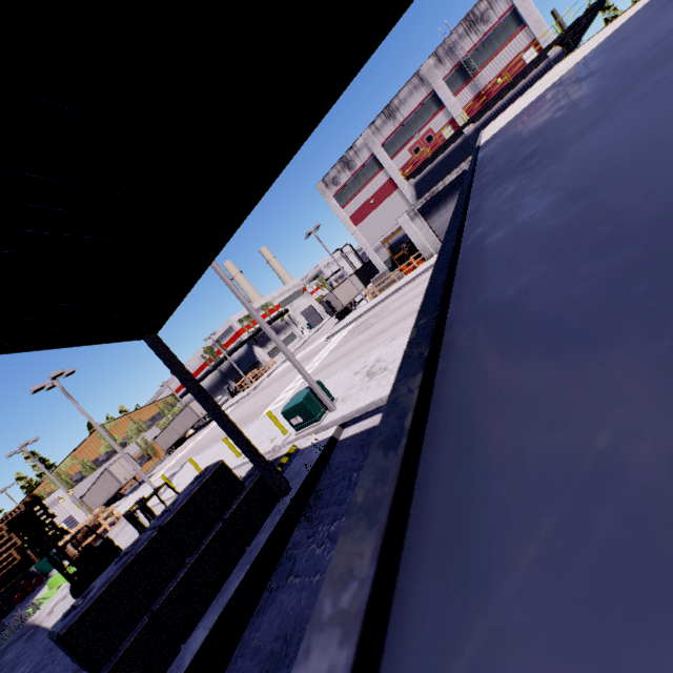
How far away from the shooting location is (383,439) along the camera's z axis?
394 mm

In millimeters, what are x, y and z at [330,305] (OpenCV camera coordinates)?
(-793, -4252, 46125)

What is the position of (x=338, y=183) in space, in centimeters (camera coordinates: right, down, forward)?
(19, -1853, 4075)

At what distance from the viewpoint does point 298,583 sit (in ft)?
22.0

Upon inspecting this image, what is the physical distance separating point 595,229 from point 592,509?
433 millimetres

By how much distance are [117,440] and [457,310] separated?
6481cm

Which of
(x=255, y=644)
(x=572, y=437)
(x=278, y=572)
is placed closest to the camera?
(x=572, y=437)

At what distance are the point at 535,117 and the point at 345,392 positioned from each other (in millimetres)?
11118

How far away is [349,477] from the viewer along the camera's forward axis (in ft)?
27.9

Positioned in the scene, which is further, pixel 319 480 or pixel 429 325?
pixel 319 480

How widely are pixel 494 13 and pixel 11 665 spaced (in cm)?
5081

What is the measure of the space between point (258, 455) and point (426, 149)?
110 feet

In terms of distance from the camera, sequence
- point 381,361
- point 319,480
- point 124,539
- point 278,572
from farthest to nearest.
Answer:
1. point 124,539
2. point 381,361
3. point 319,480
4. point 278,572

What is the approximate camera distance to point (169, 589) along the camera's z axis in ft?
21.9

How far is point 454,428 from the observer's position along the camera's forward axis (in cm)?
36

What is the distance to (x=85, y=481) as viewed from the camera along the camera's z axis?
4791 centimetres

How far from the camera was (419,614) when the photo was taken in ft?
0.76

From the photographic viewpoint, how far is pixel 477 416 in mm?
346

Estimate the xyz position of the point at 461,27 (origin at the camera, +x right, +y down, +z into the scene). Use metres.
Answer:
(11.20, -27.74, 30.25)

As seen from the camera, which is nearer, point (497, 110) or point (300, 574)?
point (300, 574)

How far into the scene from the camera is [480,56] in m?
30.7

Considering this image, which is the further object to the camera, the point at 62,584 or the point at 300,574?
the point at 62,584

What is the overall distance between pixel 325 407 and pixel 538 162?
1151 centimetres
